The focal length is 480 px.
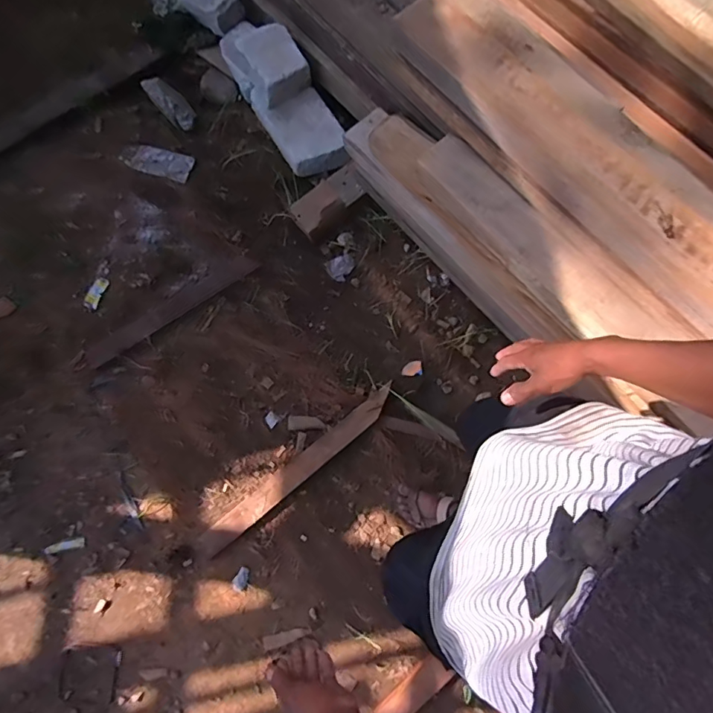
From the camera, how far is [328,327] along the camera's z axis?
145.6 cm

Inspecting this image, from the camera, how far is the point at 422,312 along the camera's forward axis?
145.5cm

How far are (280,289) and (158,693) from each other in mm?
1152

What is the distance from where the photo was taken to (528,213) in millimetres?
1141

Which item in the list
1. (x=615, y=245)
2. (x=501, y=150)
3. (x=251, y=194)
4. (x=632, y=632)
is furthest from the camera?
(x=251, y=194)

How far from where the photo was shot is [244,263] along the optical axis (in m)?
1.494

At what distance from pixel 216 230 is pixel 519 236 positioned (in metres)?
0.918

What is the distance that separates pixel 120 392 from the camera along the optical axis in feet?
4.637

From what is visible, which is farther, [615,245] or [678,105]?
[678,105]

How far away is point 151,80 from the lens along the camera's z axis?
1.537m

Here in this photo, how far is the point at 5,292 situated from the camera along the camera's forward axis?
1482 mm

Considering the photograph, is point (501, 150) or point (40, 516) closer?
point (501, 150)

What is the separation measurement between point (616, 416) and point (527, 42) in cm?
94.1

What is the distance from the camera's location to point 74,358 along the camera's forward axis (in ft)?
4.718

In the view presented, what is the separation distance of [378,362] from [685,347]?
989 mm

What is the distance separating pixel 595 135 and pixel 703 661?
1.089 meters

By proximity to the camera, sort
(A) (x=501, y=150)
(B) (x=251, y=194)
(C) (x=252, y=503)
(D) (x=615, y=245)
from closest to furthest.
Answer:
1. (D) (x=615, y=245)
2. (A) (x=501, y=150)
3. (C) (x=252, y=503)
4. (B) (x=251, y=194)

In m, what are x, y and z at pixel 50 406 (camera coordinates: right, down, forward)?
(-0.903, 0.148, 1.408)

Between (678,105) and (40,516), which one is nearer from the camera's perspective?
(678,105)

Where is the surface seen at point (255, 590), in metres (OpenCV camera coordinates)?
(-0.275, 0.639, 1.303)

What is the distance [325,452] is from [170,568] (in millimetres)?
532

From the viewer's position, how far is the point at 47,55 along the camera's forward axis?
158.5 centimetres

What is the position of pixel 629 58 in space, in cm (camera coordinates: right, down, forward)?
(68.1, -74.4, 119.2)
